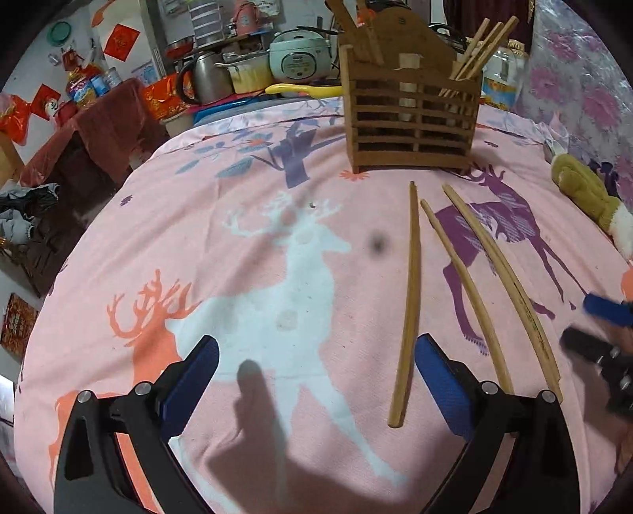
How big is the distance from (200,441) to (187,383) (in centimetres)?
5.3

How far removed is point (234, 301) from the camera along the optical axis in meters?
0.151

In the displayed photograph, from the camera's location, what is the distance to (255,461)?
0.090m

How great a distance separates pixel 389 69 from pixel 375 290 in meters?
0.197

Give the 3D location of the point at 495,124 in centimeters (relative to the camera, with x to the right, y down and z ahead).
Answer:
(40.1, -32.7, 36.5)

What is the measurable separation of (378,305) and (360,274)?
2.5 centimetres

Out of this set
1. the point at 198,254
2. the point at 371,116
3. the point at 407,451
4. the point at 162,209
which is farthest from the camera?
the point at 162,209

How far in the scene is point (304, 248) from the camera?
175 mm

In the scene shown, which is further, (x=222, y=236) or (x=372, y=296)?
(x=222, y=236)

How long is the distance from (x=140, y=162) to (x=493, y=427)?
84.20 inches

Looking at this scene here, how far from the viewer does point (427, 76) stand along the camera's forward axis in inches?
6.24

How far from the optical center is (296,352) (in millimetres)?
128

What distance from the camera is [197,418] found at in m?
0.103

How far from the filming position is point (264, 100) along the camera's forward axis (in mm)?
629

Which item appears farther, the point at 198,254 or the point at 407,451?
the point at 198,254

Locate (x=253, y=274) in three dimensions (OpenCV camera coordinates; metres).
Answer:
(-0.044, 0.004, 0.163)

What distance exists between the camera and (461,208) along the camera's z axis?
189 millimetres
